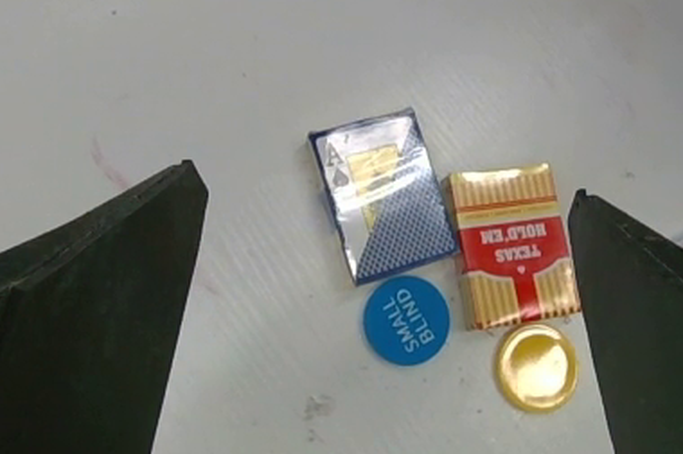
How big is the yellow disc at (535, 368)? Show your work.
True span ≈ 4.8 cm
Edge pixels: (535, 325), (535, 411)
Span in the image = 411 − 325 = 86 px
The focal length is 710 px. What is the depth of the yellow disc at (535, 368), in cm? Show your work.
Distance = focal length × true span / span in the image = 710 × 4.8 / 86 = 39.6 cm
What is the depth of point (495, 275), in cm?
40.5
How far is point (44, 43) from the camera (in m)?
0.41
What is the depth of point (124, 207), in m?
0.12
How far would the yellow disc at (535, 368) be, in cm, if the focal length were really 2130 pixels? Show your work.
Distance = focal length × true span / span in the image = 2130 × 4.8 / 86 = 118.9 cm
